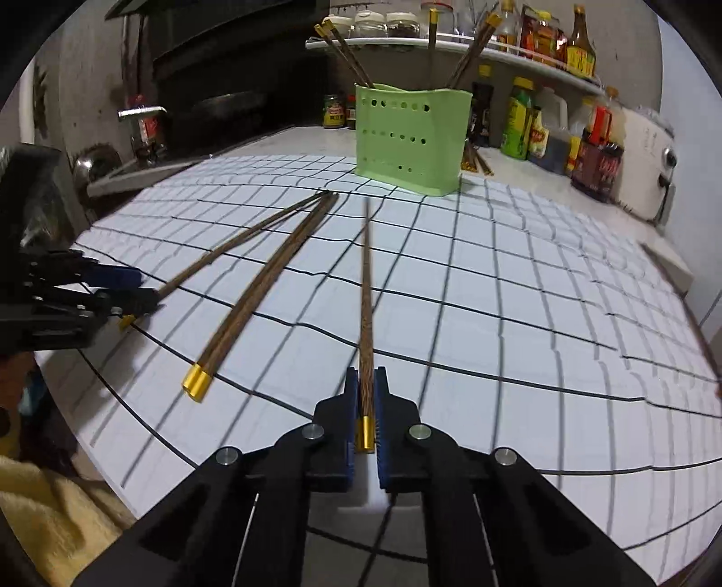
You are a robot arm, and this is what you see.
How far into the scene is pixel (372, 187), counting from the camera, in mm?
317 mm
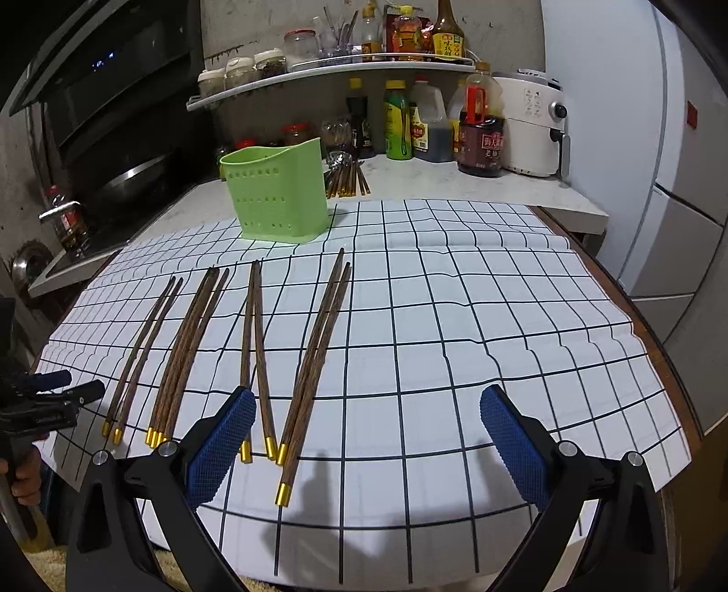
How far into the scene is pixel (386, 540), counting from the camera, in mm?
124 mm
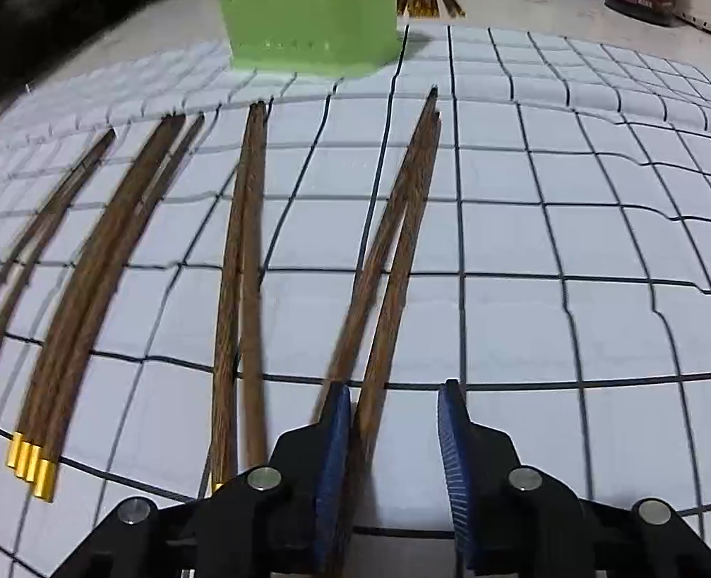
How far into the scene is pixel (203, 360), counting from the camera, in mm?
152 mm
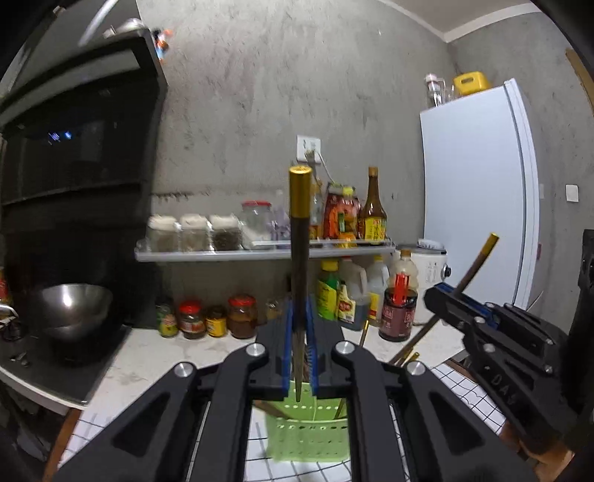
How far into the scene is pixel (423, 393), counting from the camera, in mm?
52 mm
